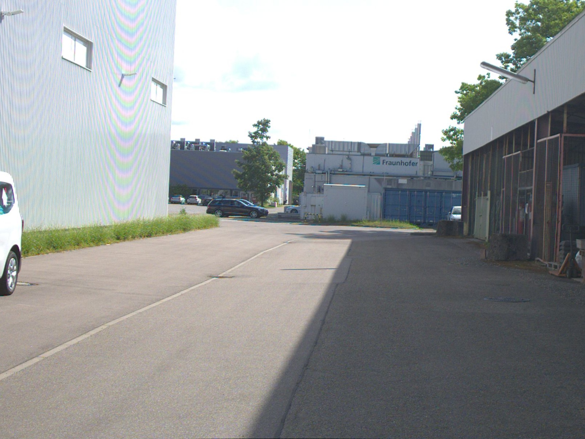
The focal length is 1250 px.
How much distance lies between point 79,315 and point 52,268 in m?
8.39

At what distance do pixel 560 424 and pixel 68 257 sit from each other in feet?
65.8

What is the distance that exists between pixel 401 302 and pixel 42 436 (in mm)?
11252

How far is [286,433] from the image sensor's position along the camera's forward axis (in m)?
8.35

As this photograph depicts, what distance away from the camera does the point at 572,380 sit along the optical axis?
11083 millimetres

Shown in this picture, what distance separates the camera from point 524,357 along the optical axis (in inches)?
495

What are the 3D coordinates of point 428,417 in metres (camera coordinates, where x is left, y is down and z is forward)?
(-0.98, 1.41, 9.03)

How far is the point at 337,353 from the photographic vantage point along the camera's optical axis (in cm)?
1269

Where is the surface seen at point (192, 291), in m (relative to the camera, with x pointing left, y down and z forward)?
(1.71, 1.21, 21.33)

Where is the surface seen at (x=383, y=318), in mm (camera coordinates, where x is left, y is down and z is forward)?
(-1184, 1282, 16369)

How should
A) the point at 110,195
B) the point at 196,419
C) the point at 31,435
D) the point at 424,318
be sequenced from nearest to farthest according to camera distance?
the point at 31,435
the point at 196,419
the point at 424,318
the point at 110,195

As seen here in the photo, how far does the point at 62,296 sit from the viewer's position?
60.4 feet

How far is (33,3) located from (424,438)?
94.4 ft

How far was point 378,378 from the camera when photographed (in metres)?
10.8

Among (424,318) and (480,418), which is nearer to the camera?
(480,418)

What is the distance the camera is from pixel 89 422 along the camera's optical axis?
8.68m

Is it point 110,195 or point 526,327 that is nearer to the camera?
point 526,327

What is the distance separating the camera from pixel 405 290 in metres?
21.5

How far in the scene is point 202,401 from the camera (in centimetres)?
954

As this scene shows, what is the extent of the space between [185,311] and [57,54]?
2206 centimetres

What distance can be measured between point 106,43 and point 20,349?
3265 cm

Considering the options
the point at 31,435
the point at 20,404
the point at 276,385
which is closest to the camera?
the point at 31,435

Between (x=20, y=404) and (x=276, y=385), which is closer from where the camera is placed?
(x=20, y=404)
